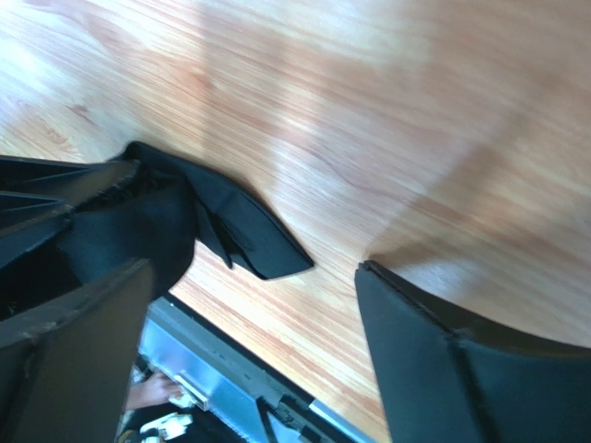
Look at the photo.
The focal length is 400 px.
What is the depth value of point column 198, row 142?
The depth is 6.3 in.
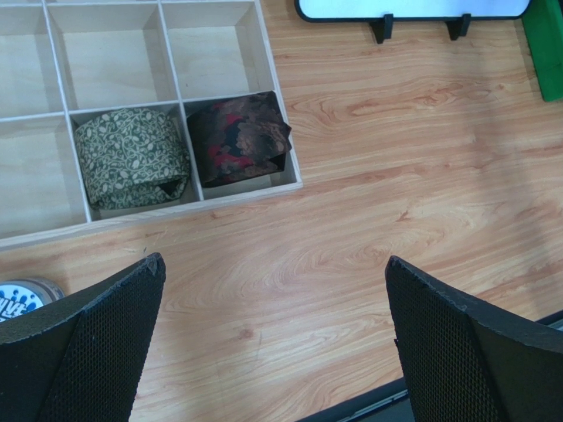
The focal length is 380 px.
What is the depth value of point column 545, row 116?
The depth is 25.3 in.
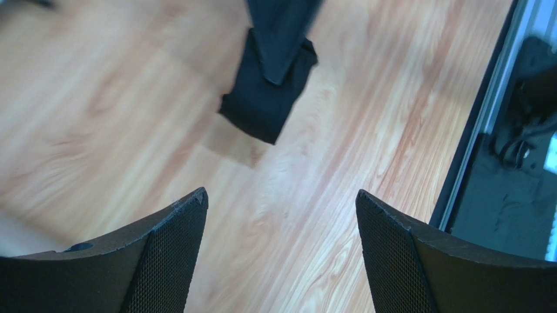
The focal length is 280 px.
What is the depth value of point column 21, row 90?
The depth is 10.3 in.
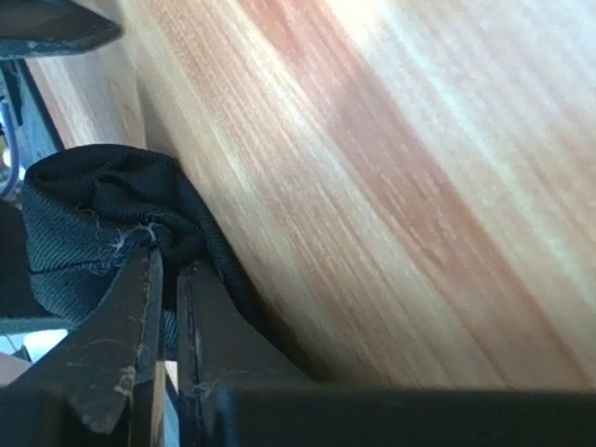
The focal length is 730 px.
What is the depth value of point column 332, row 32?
The depth is 2.8 in.
